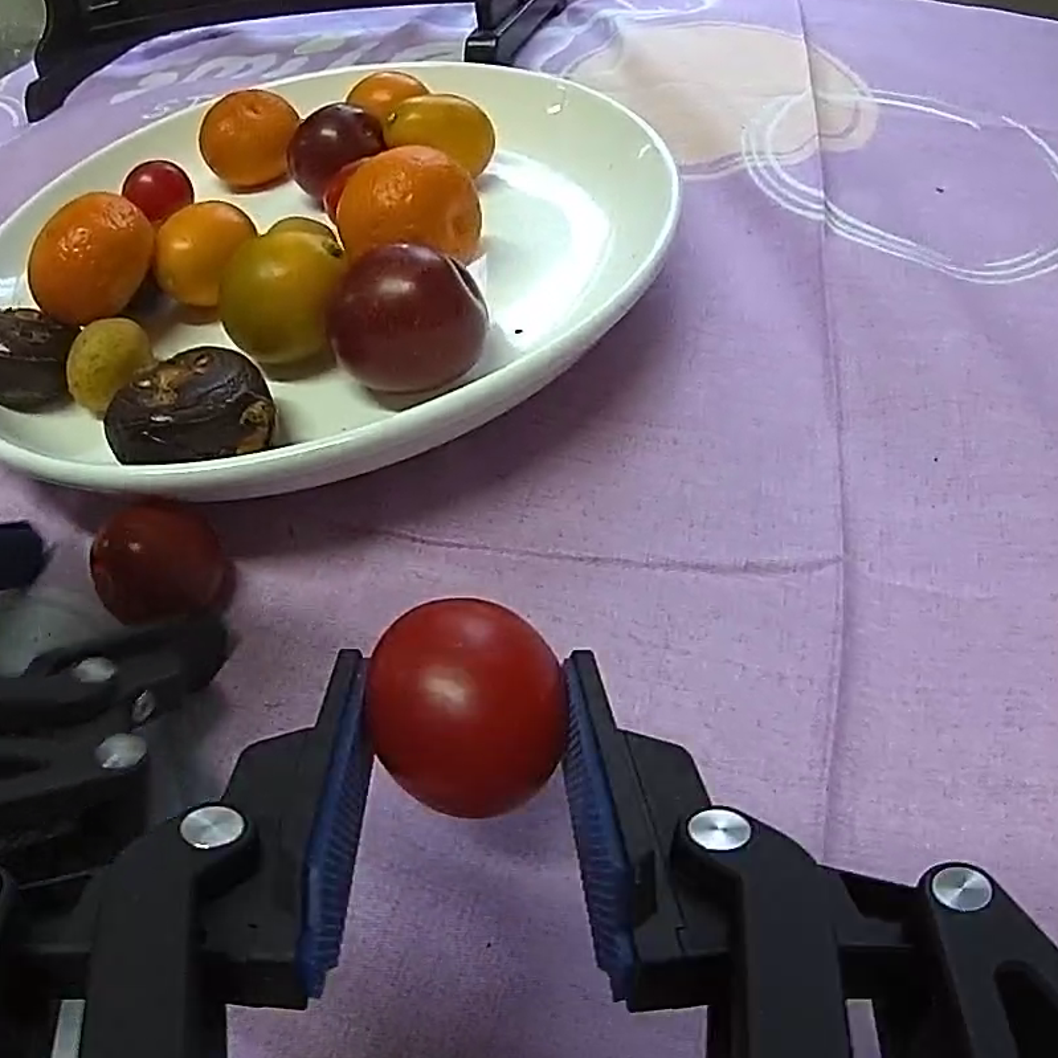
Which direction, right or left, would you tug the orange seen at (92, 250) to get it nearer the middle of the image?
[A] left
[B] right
B
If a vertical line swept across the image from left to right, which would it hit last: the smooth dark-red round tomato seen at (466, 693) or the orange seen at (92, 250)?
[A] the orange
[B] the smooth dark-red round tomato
B
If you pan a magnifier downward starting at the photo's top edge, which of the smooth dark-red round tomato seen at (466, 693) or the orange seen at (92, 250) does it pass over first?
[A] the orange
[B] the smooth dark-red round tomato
A
